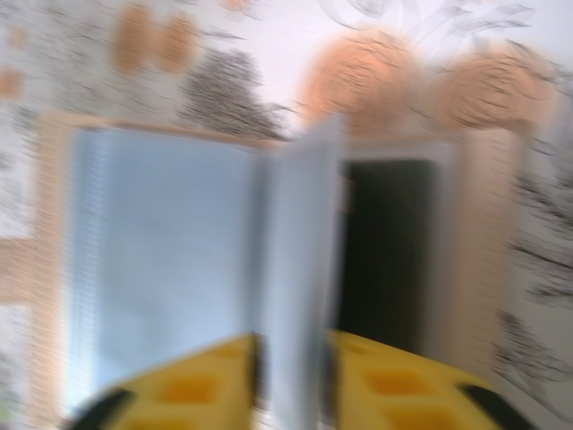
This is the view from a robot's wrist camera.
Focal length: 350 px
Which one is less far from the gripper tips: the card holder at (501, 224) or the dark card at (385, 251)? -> The dark card
